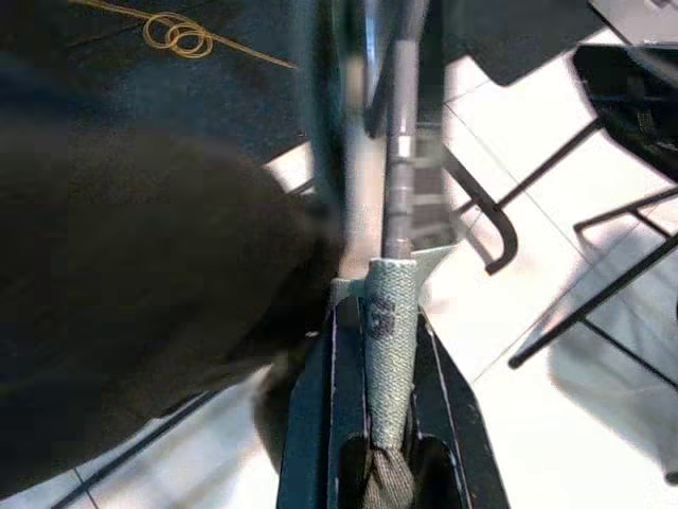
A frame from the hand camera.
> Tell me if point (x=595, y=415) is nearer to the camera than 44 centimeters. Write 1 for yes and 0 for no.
0
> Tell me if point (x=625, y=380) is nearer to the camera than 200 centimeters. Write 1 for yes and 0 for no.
1
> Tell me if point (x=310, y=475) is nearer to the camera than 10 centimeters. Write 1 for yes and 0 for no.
1
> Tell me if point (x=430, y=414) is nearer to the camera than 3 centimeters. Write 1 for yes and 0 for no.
0
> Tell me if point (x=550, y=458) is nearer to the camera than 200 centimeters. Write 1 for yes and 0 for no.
1
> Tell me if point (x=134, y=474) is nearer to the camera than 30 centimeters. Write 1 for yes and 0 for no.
0
